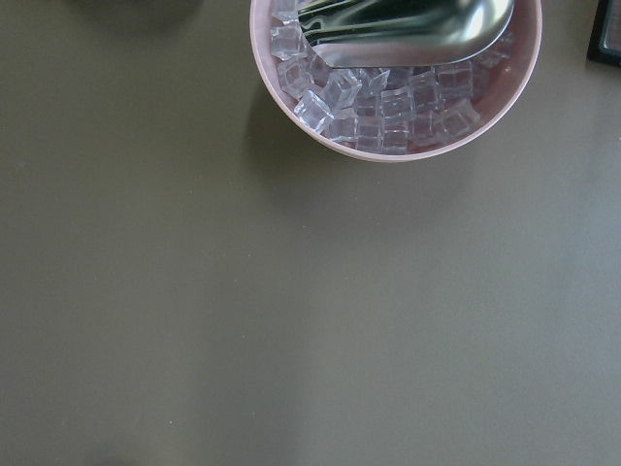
How far back from the lens is pixel (9, 324), in centimetres? Digits only.
=> 39.2
Please report the distance between the lens and pixel (474, 170). Answer in centimetres. Digits only.
=> 38.9
the depth at pixel (45, 292), in centimetres? Digits only.
=> 39.4
